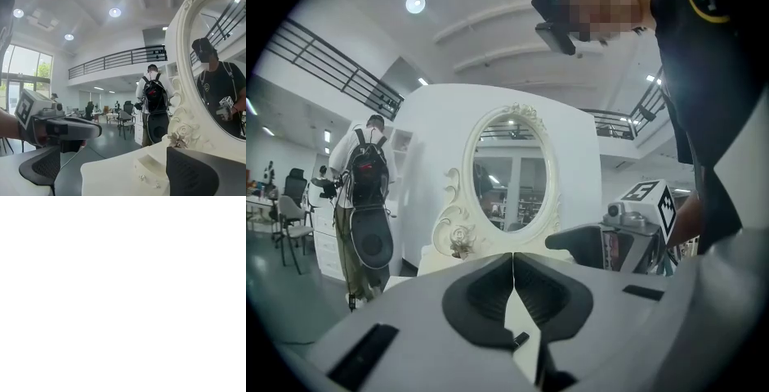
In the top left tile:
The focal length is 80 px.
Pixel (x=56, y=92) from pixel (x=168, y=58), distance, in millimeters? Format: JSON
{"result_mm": 5925}
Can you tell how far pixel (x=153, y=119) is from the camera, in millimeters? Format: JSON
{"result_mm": 1110}
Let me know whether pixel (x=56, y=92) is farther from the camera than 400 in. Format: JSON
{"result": false}
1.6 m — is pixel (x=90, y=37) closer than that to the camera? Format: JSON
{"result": false}
